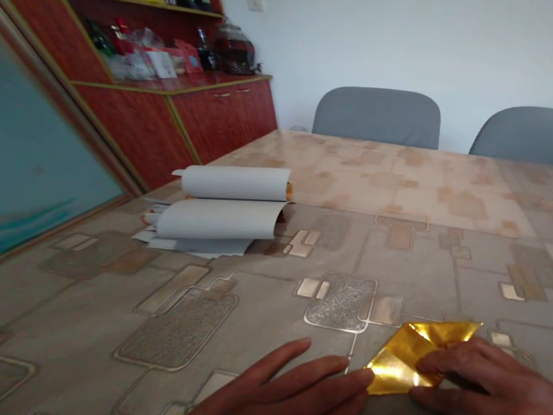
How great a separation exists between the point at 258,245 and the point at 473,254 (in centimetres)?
30.1

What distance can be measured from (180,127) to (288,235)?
1.115 metres

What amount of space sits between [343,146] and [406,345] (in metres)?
0.580

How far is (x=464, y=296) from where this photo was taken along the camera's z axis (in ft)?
0.793

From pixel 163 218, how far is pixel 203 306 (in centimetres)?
13.3

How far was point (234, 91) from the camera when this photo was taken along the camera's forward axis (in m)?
1.425

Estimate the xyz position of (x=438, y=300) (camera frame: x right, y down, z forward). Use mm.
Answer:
(176, 143, 246)

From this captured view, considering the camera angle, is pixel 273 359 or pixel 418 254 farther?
pixel 418 254

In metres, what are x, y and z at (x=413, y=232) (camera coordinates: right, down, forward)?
(0.201, 0.054, 0.341)

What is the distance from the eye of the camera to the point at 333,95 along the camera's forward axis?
745 millimetres

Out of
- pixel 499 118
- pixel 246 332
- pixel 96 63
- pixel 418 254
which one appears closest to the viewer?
pixel 246 332

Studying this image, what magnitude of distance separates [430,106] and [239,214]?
715 mm

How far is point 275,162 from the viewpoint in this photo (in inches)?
22.89

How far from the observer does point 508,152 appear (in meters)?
0.507

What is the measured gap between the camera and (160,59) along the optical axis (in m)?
1.336

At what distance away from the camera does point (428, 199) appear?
0.404 metres

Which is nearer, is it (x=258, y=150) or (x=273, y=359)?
(x=273, y=359)

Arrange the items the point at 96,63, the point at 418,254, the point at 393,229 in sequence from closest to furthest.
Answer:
the point at 418,254
the point at 393,229
the point at 96,63

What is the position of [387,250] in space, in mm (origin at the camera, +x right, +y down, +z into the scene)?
(148, 81, 322)

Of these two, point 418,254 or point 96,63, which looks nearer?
point 418,254

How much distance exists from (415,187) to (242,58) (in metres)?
1.563

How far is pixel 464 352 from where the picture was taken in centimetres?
16.7

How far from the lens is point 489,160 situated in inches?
20.24
